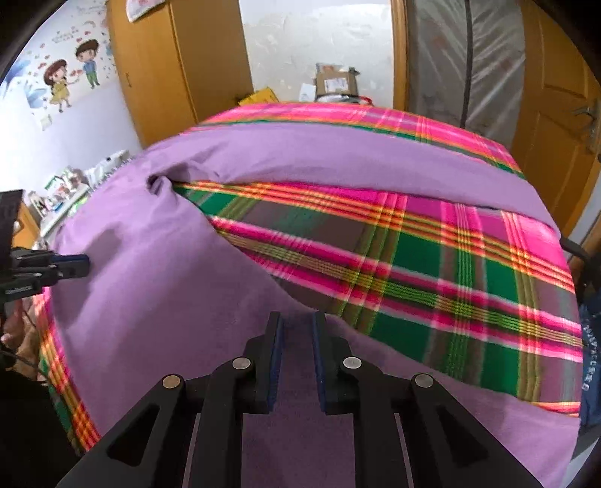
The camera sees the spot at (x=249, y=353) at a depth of 8.6 cm.
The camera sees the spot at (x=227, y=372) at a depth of 7.0 cm.
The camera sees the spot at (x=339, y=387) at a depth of 6.9 cm.
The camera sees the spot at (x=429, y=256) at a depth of 15.8 cm.
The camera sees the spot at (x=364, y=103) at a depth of 97.7 cm.
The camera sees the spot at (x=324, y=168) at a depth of 23.8 cm.
